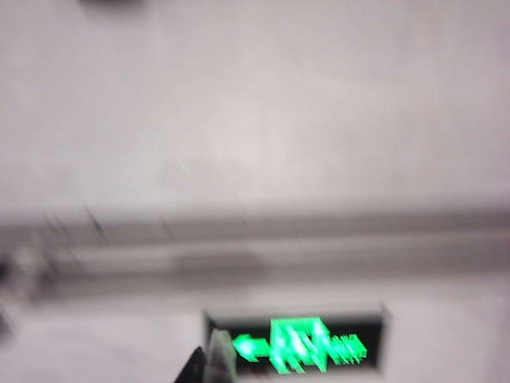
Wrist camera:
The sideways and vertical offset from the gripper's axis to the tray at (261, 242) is 26 mm right and 153 mm down.
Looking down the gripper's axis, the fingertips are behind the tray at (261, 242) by 252 mm.
